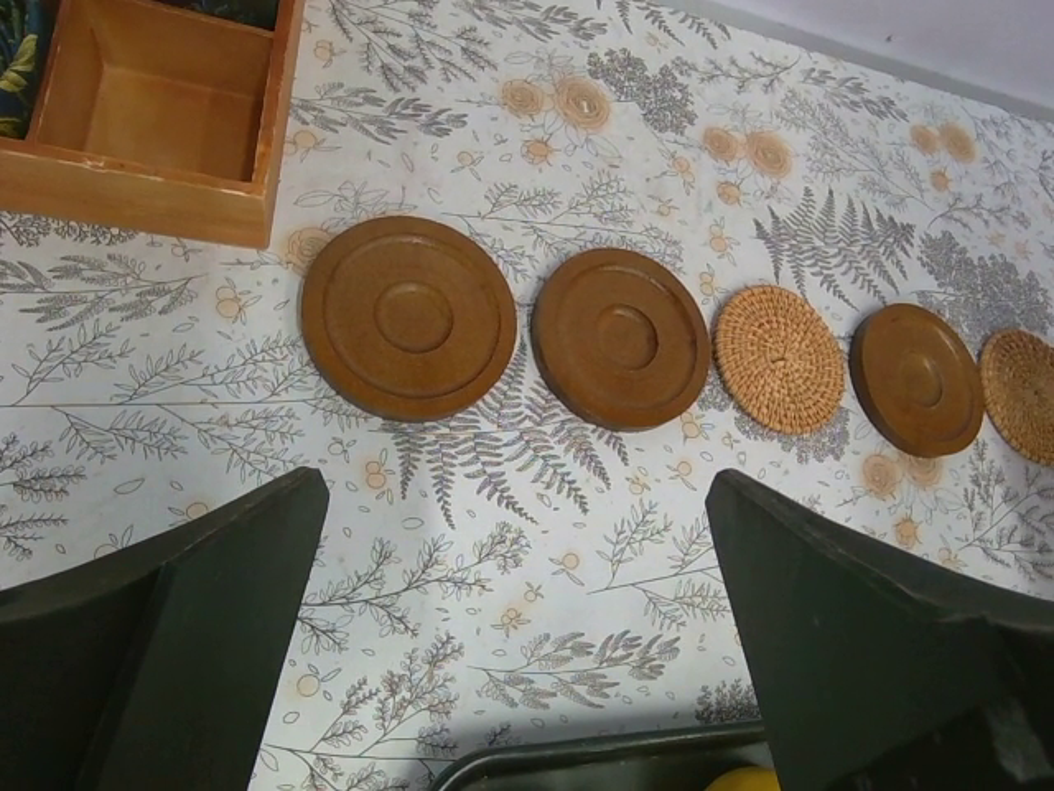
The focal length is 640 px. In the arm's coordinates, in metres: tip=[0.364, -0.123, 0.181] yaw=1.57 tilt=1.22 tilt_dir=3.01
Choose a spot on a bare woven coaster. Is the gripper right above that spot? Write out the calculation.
Bare woven coaster: pixel (781, 366)
Where the gripper would land: (398, 551)
Error right in the picture: about 0.229 m
Error up in the picture: about 0.120 m
Picture right, in the arm's axes = (cos(yaw), sin(yaw)) = (cos(1.57), sin(1.57)) = (0.001, 1.000)
Picture up, in the arm's axes = (-sin(yaw), cos(yaw)) = (-1.000, 0.001)
Move = error right * picture right + error up * picture up = 0.229 * (0.001, 1.000) + 0.120 * (-1.000, 0.001) = (-0.120, 0.229) m
Goal = tip + move = (0.364, -0.123) + (-0.120, 0.229) = (0.244, 0.106) m
Length of the move = sqrt((-0.120)^2 + 0.229^2) = 0.259 m
Lined up (within 0.02 m)? 0.259 >= 0.02, so no
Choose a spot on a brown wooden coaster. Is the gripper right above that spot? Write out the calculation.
Brown wooden coaster: pixel (916, 379)
Where the gripper would land: (398, 551)
Error right in the picture: about 0.342 m
Error up in the picture: about 0.125 m
Picture right, in the arm's axes = (cos(yaw), sin(yaw)) = (cos(1.57), sin(1.57)) = (0.001, 1.000)
Picture up, in the arm's axes = (-sin(yaw), cos(yaw)) = (-1.000, 0.001)
Move = error right * picture right + error up * picture up = 0.342 * (0.001, 1.000) + 0.125 * (-1.000, 0.001) = (-0.125, 0.342) m
Goal = tip + move = (0.364, -0.123) + (-0.125, 0.342) = (0.239, 0.219) m
Length of the move = sqrt((-0.125)^2 + 0.342^2) = 0.364 m
Lined up (within 0.02 m)? 0.364 >= 0.02, so no
